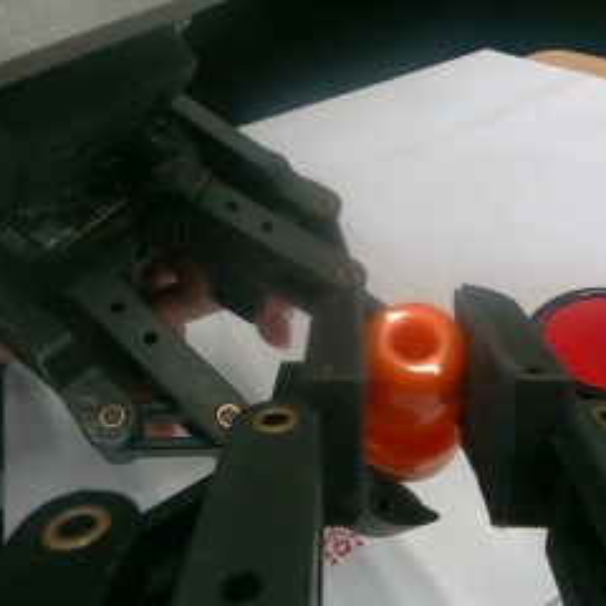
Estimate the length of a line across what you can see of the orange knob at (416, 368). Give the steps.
True span ≈ 3.1 cm
Endpoints: (414, 478), (418, 304)
Apparent span = sqrt((418 - 414)^2 + (478 - 304)^2) = 174 px
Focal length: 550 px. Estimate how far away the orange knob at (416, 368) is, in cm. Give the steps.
Distance = focal length * true span / apparent span = 550 * 3.1 / 174 = 9.8 cm
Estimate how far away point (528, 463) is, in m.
0.08
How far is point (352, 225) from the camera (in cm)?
34.0
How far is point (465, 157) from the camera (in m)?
0.39
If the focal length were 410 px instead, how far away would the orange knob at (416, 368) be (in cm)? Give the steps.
Distance = focal length * true span / apparent span = 410 * 3.1 / 174 = 7.3 cm
